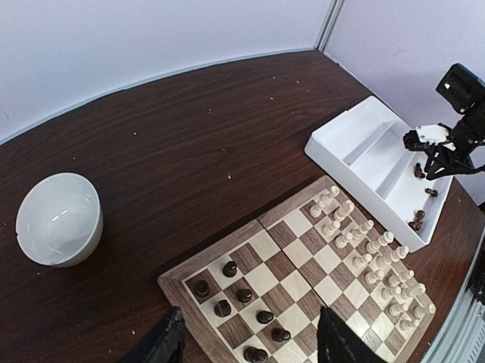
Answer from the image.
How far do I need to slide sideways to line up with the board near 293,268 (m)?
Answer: 0.050 m to the right
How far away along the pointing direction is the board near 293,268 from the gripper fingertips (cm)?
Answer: 16.5 cm
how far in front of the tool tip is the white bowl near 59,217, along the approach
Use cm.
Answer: 16.3 cm
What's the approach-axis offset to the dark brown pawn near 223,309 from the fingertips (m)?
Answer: 0.108 m
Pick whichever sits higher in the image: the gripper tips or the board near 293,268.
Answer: the board near 293,268
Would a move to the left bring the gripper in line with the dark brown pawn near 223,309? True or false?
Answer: true
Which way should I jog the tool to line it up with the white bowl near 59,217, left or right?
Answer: left
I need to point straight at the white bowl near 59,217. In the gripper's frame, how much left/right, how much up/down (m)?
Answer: 0.251 m to the left / 0.058 m down
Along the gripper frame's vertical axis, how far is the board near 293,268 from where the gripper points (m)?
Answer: 0.122 m down
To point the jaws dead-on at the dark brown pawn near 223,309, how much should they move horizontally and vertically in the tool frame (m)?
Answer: 0.030 m to the left / 0.129 m down
